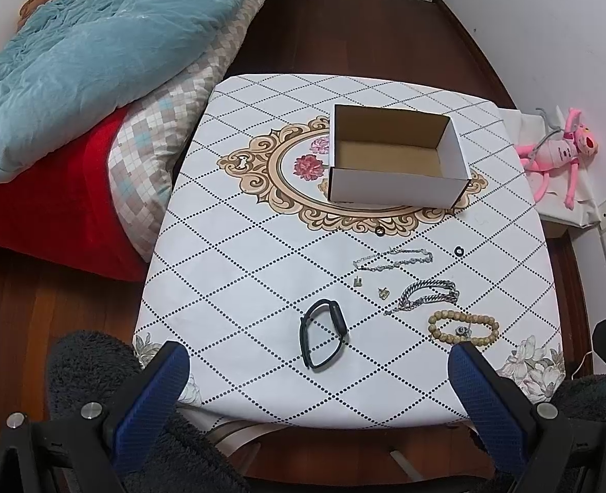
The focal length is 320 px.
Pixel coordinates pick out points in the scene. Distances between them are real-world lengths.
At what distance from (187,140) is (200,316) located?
1.141 feet

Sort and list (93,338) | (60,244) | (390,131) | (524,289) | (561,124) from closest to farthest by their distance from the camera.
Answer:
(93,338)
(524,289)
(390,131)
(60,244)
(561,124)

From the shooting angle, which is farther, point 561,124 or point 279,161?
point 561,124

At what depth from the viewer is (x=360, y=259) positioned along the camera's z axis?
1.245 feet

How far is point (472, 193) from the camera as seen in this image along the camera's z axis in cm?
41.9

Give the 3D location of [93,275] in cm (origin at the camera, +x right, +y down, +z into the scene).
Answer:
(-67.0, 8.9, 84.2)

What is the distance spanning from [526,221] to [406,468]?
526 millimetres

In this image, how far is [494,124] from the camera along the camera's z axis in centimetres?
48.7

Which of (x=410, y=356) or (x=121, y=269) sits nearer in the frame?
(x=410, y=356)

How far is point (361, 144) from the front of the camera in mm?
455

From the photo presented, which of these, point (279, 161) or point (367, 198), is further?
point (279, 161)

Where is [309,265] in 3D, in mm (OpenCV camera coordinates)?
(7, 22, 377)

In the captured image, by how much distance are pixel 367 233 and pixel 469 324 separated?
0.173 meters

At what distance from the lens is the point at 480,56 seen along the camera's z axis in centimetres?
125.4

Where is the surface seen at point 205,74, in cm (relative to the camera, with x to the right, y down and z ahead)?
(-20.6, -35.8, 56.6)

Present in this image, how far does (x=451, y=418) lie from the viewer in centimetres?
29.5

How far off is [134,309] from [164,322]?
55.9 centimetres

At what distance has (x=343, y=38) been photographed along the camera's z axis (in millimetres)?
1363

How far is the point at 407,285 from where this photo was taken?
1.191 ft

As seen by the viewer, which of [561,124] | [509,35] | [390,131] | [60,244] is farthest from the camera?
[509,35]

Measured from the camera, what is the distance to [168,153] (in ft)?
1.606

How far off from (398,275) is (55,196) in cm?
58.5

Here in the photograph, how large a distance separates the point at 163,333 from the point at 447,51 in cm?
180.9
